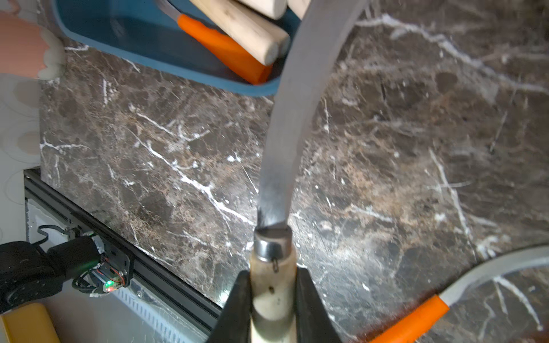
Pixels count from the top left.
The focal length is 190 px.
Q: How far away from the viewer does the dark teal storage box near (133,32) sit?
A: 0.285 m
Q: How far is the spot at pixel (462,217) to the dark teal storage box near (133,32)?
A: 0.462 m
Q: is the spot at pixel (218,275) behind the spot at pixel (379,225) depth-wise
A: yes
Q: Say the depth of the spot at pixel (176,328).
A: 0.341 m
